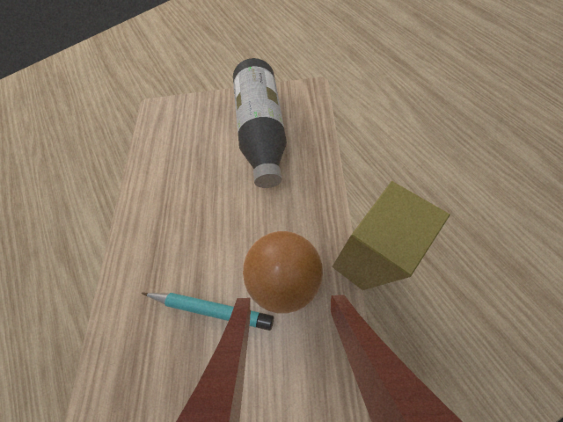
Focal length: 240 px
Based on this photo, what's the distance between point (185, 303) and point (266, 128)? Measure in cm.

19.5 centimeters

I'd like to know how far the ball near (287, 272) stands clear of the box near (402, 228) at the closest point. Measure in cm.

1.2 centimeters

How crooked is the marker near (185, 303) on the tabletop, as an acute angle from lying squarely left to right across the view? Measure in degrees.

11 deg

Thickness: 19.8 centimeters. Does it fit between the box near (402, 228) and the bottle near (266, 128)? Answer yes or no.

no

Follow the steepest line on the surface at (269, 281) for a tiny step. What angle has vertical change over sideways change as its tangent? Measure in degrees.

24 deg

